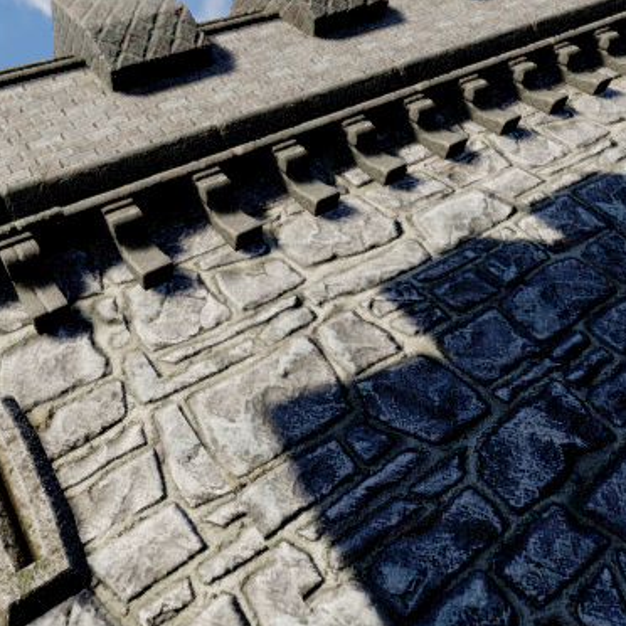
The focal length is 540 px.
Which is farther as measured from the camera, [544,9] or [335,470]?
[544,9]

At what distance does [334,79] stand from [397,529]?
522 centimetres

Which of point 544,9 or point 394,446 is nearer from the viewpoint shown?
point 394,446

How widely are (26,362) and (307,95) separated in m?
4.30

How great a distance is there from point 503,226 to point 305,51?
3.49 m

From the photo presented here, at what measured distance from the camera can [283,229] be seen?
555 centimetres

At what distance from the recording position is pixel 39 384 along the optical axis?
13.0 ft

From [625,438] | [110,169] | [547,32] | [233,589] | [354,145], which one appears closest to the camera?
[233,589]

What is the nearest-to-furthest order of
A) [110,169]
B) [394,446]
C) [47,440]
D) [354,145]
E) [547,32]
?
1. [47,440]
2. [394,446]
3. [110,169]
4. [354,145]
5. [547,32]

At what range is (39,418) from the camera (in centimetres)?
380

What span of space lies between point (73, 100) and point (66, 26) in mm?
1339

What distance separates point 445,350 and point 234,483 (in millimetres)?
2146

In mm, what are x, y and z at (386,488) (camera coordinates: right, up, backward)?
(479, -1227, -3962)

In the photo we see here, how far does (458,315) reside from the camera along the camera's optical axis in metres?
5.13

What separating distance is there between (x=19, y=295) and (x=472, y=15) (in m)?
7.70

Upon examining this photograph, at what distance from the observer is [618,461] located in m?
4.41

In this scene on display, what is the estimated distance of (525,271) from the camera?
18.5 feet

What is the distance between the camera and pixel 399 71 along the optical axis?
6990 millimetres

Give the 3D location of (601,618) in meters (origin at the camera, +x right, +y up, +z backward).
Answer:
(1.71, -1.85, -3.68)

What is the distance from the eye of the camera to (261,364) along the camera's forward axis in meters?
4.46

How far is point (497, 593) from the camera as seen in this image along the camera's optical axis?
3.66 m

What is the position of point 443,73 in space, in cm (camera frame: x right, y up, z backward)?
(166, 318, -736)
